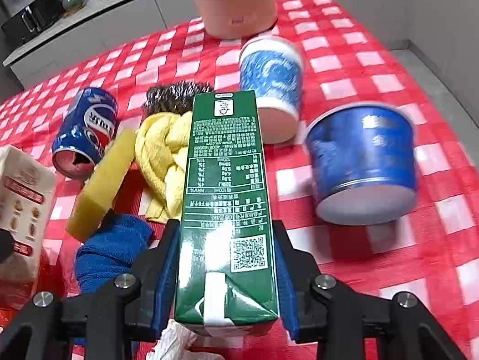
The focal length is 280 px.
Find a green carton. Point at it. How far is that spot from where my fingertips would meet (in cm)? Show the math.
Where the fingertips would meet: at (224, 232), depth ~ 12.9 cm
Green carton: at (226, 276), depth ~ 9.3 cm
Ahead = object depth - fingertip depth = 9.3 - 12.9 = -3.6 cm
Right of the fingertips ~ 0.0 cm
Down from the fingertips ~ 0.6 cm
Total distance = sqrt(ahead**2 + right**2 + down**2) = sqrt((-3.6)**2 + 0.0**2 + 0.6**2) = 3.6 cm
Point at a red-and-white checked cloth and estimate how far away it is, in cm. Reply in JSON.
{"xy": [453, 253], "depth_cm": 14.1}
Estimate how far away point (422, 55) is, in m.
1.491
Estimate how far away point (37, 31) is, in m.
1.644
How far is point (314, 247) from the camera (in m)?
0.185
